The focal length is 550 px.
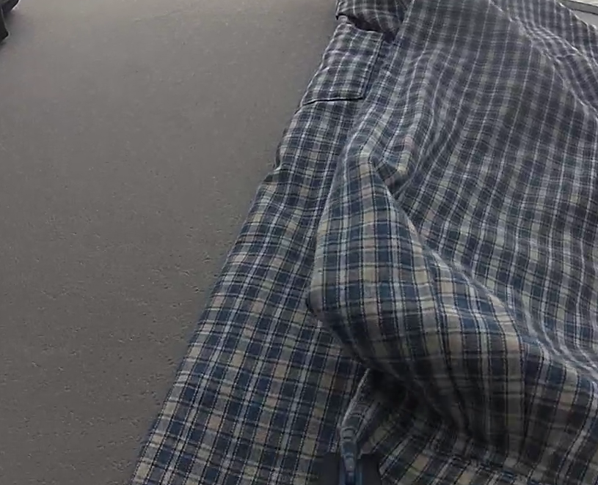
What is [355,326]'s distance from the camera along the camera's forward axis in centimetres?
18.6

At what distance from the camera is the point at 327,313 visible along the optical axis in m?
0.194

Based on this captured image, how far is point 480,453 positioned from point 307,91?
0.244 meters

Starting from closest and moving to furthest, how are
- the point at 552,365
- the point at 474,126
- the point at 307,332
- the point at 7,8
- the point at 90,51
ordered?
the point at 552,365, the point at 307,332, the point at 474,126, the point at 90,51, the point at 7,8

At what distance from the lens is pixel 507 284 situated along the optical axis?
0.223m

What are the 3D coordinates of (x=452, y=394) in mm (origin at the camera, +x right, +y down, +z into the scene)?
(52, 51, 176)

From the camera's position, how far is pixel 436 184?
0.861 ft

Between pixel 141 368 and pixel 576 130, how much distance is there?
27.2 centimetres

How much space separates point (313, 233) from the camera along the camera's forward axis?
0.834ft

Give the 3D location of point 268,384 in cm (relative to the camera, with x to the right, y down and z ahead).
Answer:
(-1.2, 5.3, 19.9)

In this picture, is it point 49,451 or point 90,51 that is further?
point 90,51

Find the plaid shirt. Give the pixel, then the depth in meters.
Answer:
(500, 215), 0.260 meters

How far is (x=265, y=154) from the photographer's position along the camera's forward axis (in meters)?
0.319

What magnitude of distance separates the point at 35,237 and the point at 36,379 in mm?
93

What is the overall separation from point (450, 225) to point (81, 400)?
178 millimetres

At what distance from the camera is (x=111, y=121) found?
1.157 feet

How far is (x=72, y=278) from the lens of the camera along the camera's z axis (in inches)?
9.91

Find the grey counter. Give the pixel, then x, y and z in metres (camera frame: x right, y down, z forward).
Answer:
(23, 245), at (-0.149, -0.004, 0.270)

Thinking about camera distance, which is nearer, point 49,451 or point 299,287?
point 49,451
